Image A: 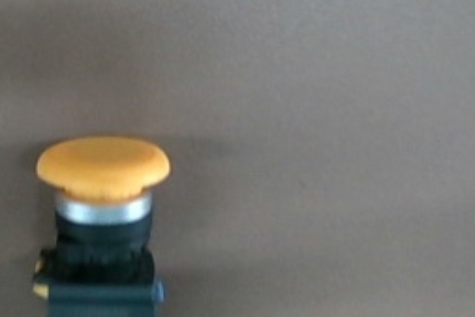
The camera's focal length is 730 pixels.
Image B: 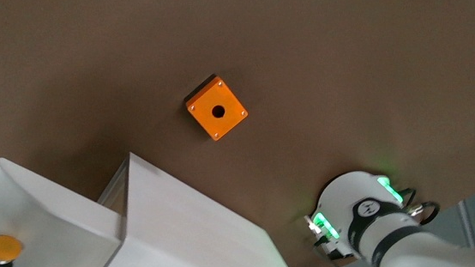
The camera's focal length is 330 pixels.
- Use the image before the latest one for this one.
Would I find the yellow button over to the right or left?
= left
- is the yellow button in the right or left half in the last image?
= left
